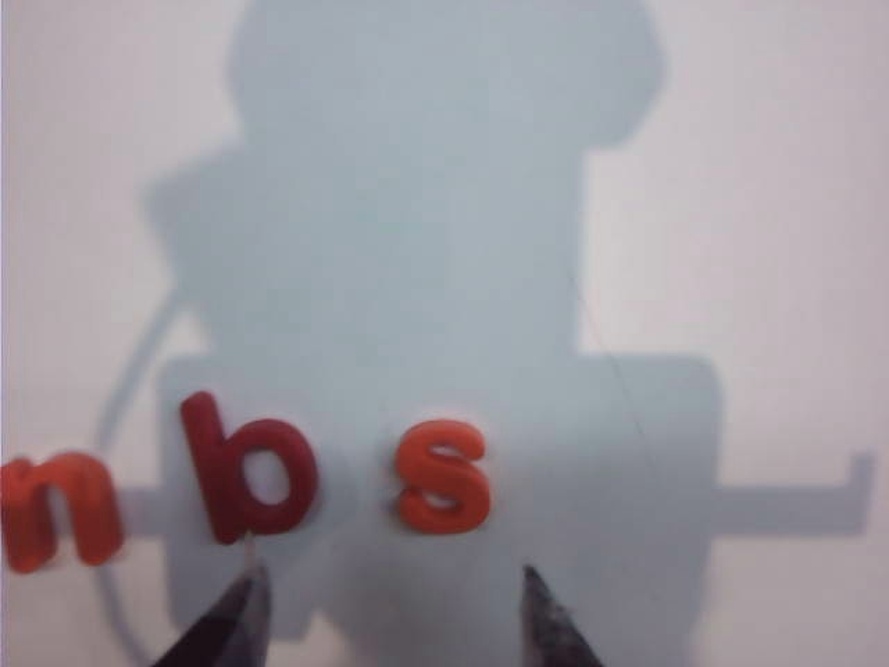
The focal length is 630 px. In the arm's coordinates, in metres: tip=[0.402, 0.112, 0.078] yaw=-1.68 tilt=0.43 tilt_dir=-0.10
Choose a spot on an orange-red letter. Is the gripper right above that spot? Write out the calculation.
Orange-red letter: at (431, 471)
Where the gripper would land: (413, 489)
Offset right in the image: about 0.005 m
Offset up in the image: about 0.005 m
Image right, in the arm's axes = (cos(yaw), sin(yaw)) = (cos(-1.68), sin(-1.68)) = (-0.109, -0.994)
Image up, in the arm's axes = (-sin(yaw), cos(yaw)) = (0.994, -0.109)
Move = offset right * image right + offset up * image up = 0.005 * (-0.109, -0.994) + 0.005 * (0.994, -0.109) = (0.004, -0.006) m
Target = tip + move = (0.402, 0.112) + (0.004, -0.006) = (0.406, 0.106) m
Distance to move = sqrt(0.004^2 + (-0.006)^2) = 0.007 m
Lined up (within 0.02 m)? 0.007 < 0.02, so yes
